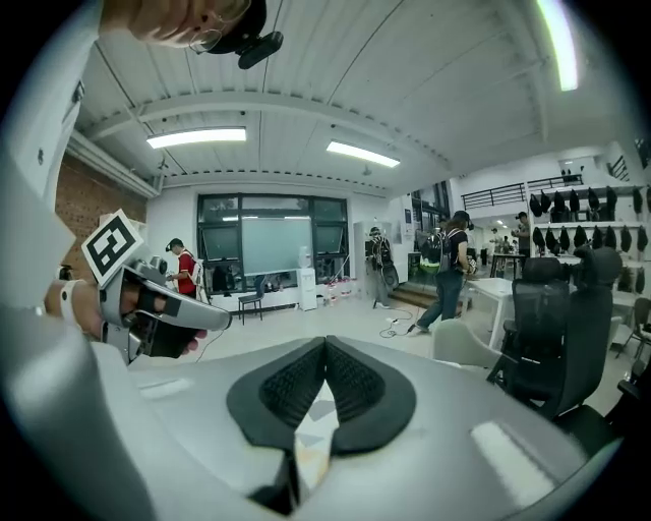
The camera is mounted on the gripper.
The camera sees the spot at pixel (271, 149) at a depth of 2.10 metres.
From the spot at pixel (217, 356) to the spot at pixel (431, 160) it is 4.41 metres.
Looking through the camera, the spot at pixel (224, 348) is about 1.67 metres away.
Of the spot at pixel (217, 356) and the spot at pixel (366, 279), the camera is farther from the spot at pixel (366, 279).
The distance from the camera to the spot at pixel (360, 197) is 3.94 metres.
